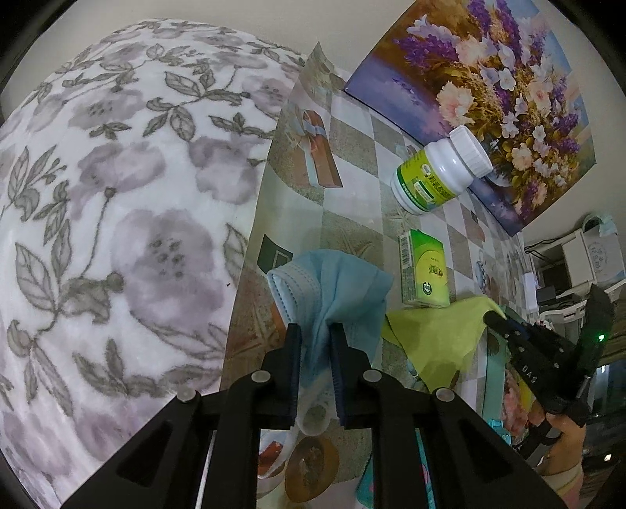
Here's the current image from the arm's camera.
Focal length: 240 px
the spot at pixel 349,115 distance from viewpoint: 24.8 centimetres
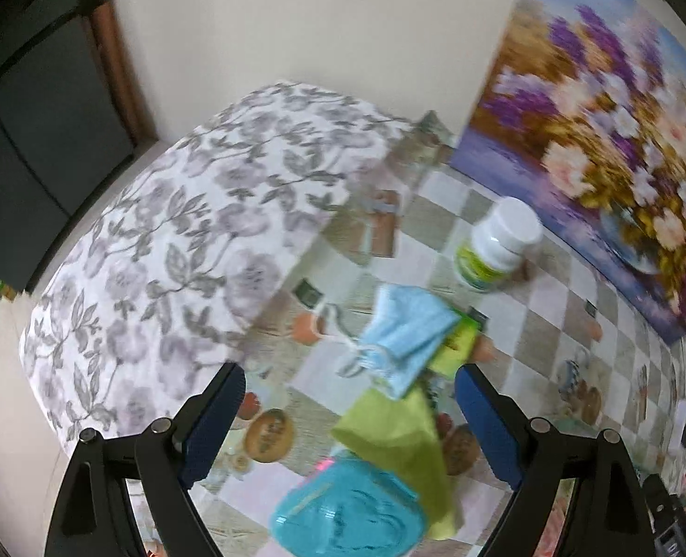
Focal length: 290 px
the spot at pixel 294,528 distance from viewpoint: 11.9 centimetres
